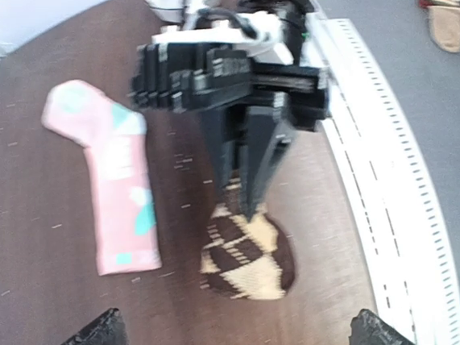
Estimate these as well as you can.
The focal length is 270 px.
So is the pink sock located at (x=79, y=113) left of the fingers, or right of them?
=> left
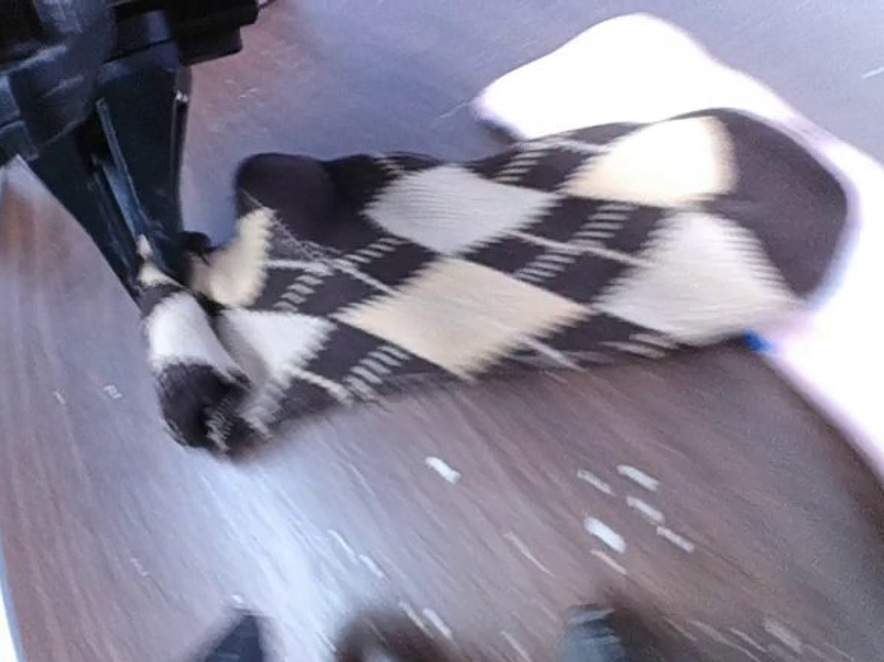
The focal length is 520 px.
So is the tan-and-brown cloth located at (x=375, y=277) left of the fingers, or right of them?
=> left
